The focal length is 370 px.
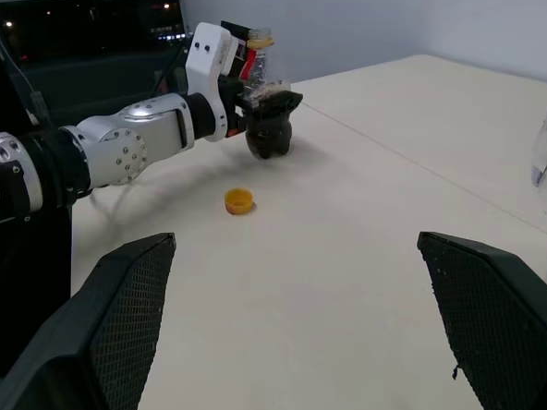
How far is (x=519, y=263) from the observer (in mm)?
76

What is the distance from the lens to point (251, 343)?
9.92 inches

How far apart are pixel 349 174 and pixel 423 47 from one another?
0.543 meters

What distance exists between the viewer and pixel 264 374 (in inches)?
9.17

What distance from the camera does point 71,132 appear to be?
1.042 ft

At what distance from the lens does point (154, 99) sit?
0.365m

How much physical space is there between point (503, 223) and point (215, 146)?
348 mm

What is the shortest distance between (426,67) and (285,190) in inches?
19.35

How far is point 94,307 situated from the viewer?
0.062 meters

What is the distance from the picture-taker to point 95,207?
15.82 inches

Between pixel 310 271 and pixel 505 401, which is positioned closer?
pixel 505 401

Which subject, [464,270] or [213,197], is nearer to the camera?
[464,270]

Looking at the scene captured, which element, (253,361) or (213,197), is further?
(213,197)

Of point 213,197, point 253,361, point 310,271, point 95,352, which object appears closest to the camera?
point 95,352

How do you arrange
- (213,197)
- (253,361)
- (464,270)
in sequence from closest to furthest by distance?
(464,270) < (253,361) < (213,197)

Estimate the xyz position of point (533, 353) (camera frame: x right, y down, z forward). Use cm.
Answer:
(4.4, 2.5, 6.3)

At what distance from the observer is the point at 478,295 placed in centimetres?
7.8

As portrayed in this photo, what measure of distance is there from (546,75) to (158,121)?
25.42 inches

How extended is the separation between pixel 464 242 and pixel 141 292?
7.5 centimetres

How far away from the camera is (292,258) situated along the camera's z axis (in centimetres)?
31.9

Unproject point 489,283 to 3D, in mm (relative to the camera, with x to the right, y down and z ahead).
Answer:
(43, 16, 74)

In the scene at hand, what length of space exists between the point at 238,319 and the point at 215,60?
0.248 meters

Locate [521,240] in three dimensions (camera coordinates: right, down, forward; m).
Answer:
(0.213, 0.031, 0.319)
